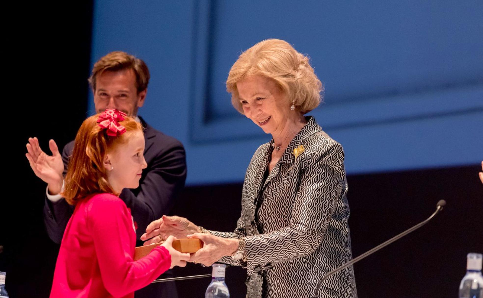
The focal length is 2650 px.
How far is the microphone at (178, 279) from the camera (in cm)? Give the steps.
Edge pixels: (153, 281), (211, 275)
Real span across the view ≈ 14.7 cm
Span in pixels = √((211 − 153)² + (281 − 275)²) = 58 px
Depth = focal length × real span ÷ span in pixels = 2650 × 14.7 ÷ 58 = 671.6 cm
